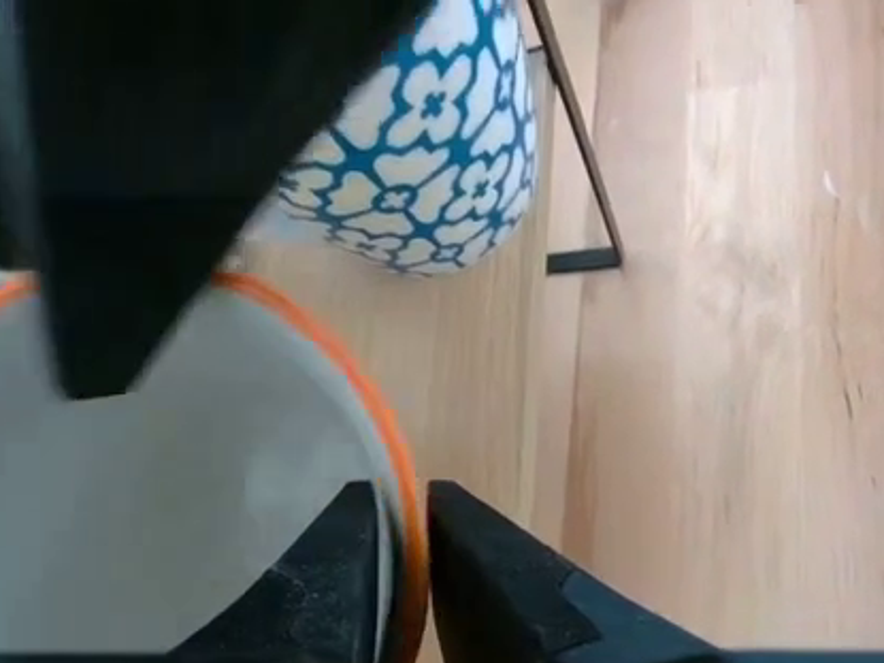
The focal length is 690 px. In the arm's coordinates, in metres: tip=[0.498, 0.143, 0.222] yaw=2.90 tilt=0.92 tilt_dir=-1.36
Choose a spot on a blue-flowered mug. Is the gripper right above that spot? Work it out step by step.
Blue-flowered mug: pixel (424, 128)
Where the gripper would land: (408, 505)
Offset right in the image ≈ 0.005 m
Offset up in the image ≈ 0.085 m
Image right, in the arm's axes = (cos(yaw), sin(yaw)) = (cos(2.90), sin(2.90)) = (-0.971, 0.239)
Image up, in the arm's axes = (-sin(yaw), cos(yaw)) = (-0.239, -0.971)
Move = offset right × image right + offset up × image up = 0.005 × (-0.971, 0.239) + 0.085 × (-0.239, -0.971) = (-0.025, -0.081) m
Target = tip + move = (0.498, 0.143) + (-0.025, -0.081) = (0.473, 0.062) m
Length of the move = √((-0.025)² + (-0.081)²) = 0.085 m
Lined up (within 0.02 m)? 0.085 ≥ 0.02, so no
